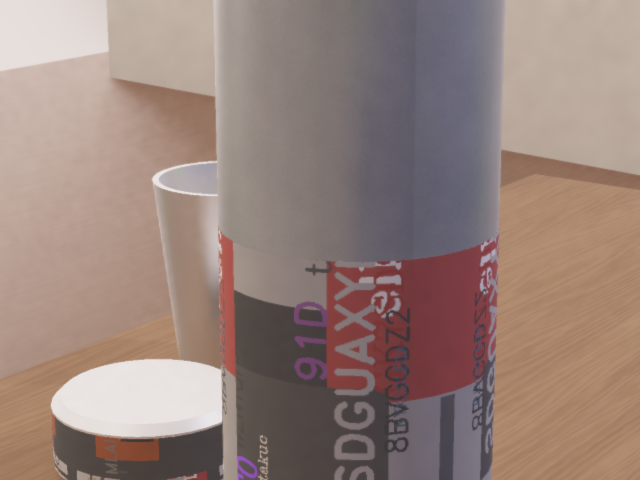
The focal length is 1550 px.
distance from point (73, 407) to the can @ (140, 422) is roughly 3.5 centimetres
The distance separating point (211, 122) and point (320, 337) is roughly 479.5 centimetres.
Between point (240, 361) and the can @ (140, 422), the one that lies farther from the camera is the can @ (140, 422).
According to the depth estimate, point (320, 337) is 45.2 centimetres from the camera.
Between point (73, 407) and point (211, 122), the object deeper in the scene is point (211, 122).
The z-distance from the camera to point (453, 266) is 45.4 centimetres.
